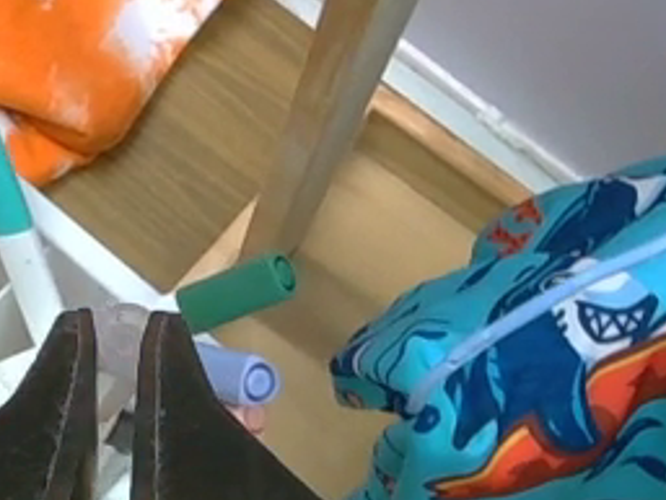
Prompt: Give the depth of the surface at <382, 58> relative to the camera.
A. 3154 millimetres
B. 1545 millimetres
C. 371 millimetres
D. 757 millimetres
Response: C

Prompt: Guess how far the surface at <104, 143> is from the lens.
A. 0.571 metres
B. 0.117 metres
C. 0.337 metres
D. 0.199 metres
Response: A

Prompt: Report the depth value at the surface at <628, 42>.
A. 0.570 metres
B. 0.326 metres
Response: A

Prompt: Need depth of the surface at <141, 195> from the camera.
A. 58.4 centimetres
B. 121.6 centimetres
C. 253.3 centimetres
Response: A

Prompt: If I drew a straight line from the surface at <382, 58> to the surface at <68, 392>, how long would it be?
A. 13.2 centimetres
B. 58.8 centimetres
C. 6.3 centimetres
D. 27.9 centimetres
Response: D

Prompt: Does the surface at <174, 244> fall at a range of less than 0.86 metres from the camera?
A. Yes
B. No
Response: A

